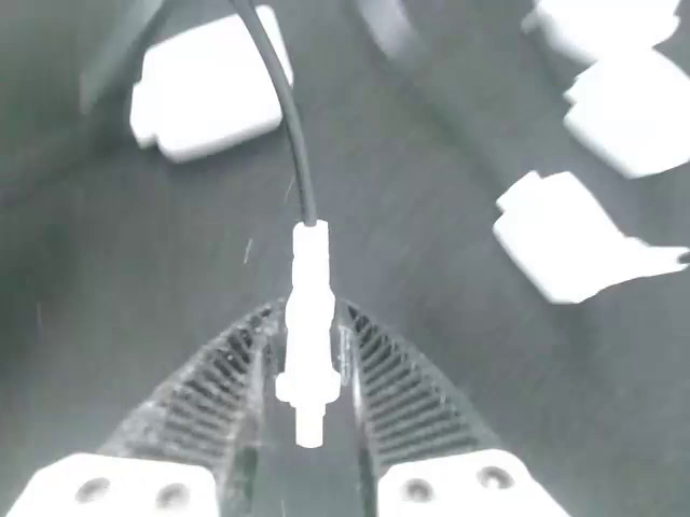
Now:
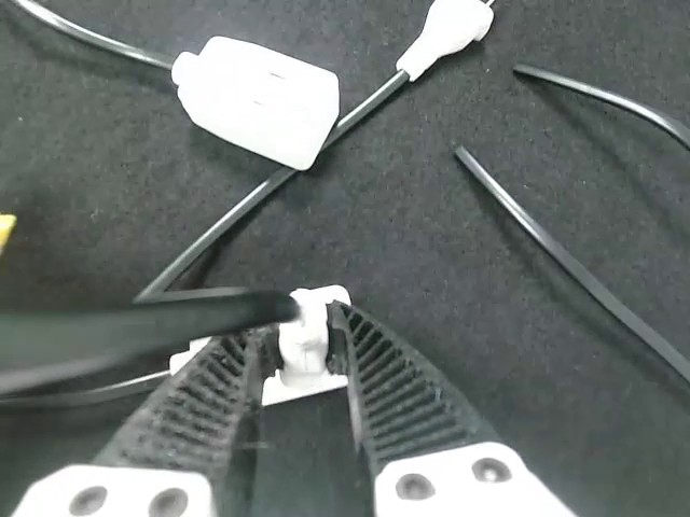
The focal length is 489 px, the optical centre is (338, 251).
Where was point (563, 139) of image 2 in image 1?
out of view
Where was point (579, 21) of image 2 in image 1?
out of view
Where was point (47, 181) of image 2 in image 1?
out of view
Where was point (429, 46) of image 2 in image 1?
out of view
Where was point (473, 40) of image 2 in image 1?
out of view
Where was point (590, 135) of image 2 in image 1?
out of view
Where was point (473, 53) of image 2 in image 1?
out of view
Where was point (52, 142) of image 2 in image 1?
out of view
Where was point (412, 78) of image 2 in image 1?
out of view
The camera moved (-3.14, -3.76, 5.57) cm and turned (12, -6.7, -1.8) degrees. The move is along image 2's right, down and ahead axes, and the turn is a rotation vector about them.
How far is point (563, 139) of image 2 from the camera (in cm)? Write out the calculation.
In image 1: out of view, so can't triangulate
Depth by eye ~ 18.4 cm
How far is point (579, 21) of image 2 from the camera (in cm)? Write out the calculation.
In image 1: out of view, so can't triangulate
Depth by eye ~ 19.8 cm
